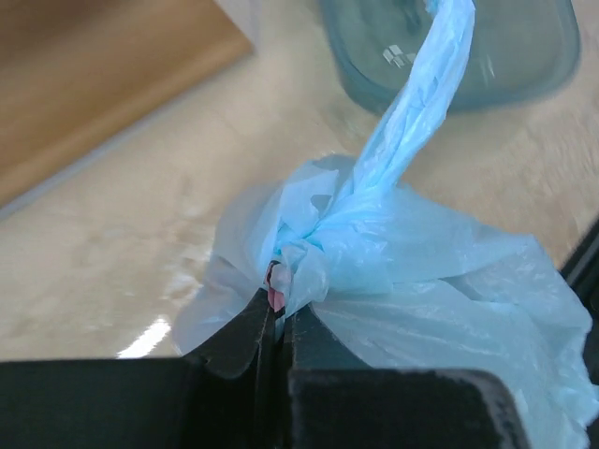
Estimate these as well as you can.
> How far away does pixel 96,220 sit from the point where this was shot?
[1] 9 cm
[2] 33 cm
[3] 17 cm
2
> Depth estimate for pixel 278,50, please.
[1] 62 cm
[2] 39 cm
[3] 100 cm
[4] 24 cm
2
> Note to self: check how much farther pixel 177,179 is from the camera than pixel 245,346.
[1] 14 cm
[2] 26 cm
2
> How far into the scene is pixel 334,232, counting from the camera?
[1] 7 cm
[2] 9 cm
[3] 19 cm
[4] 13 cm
4
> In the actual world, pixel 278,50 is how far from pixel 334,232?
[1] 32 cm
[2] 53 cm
1
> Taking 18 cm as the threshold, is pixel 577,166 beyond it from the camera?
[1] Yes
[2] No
1
